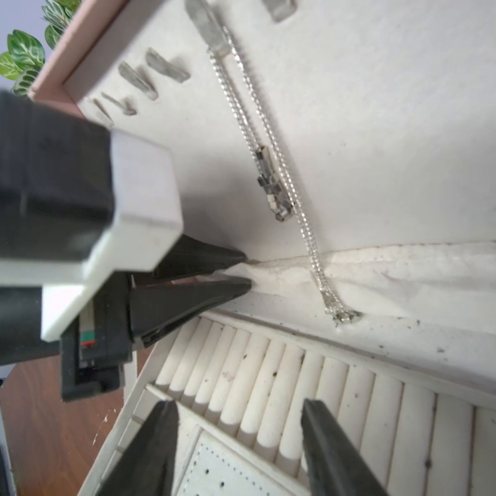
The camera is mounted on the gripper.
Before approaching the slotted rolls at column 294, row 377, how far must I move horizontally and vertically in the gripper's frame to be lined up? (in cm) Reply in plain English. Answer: To line the gripper up with the slotted rolls at column 294, row 377 in its own frame, it should move 4.4 centimetres right and 7.4 centimetres down.
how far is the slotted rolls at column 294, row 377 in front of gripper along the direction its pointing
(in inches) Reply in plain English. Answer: Along where the gripper points, the separation between its tips and the slotted rolls at column 294, row 377 is 3.0 inches.
